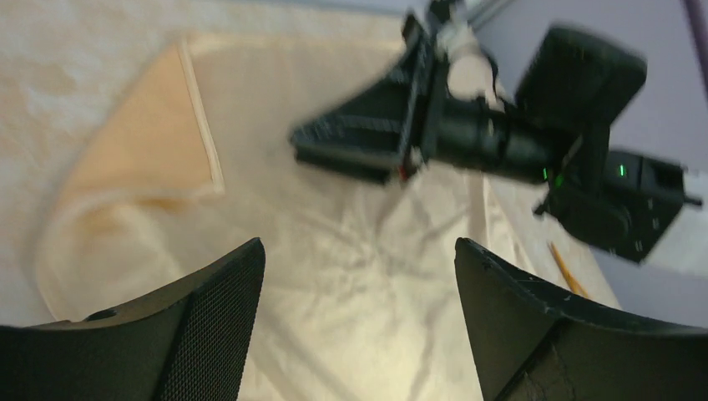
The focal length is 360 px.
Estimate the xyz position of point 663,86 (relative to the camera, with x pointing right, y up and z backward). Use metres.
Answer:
(0.467, 0.175, -0.548)

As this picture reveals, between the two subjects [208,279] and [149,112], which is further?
[149,112]

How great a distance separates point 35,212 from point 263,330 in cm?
15.6

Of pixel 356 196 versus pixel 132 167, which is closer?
pixel 132 167

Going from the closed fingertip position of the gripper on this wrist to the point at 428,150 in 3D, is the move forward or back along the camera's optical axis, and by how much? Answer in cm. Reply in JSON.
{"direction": "forward", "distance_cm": 9.8}

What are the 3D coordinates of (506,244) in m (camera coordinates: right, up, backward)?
(0.195, -0.058, -0.478)

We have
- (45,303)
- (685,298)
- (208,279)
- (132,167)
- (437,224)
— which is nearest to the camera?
(208,279)

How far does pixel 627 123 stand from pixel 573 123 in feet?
1.537

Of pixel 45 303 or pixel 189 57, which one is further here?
pixel 189 57

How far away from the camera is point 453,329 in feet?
1.205

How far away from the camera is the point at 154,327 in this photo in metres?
0.070

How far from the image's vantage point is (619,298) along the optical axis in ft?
2.042

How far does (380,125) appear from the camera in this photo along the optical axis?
24.8 cm

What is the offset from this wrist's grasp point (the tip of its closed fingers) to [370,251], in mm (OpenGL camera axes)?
(10, -28, -191)

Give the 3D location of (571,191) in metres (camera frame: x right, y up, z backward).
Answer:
(0.146, 0.006, -0.247)

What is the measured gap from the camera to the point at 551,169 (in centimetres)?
26.7

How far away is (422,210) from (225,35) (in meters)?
0.263

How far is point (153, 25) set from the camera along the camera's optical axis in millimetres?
292

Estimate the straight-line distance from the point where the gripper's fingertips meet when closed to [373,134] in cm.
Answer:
11.7

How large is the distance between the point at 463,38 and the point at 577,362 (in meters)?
0.667

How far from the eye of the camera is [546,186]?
28.3 centimetres

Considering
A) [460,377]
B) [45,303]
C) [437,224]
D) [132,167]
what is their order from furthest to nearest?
[437,224] > [460,377] > [132,167] > [45,303]

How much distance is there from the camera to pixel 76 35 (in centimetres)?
25.4

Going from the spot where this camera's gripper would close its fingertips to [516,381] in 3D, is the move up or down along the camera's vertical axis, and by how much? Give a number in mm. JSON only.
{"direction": "down", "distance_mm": 26}

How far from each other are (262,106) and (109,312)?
0.275 m

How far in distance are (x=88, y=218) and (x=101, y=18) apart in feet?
0.519

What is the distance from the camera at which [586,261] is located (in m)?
0.596
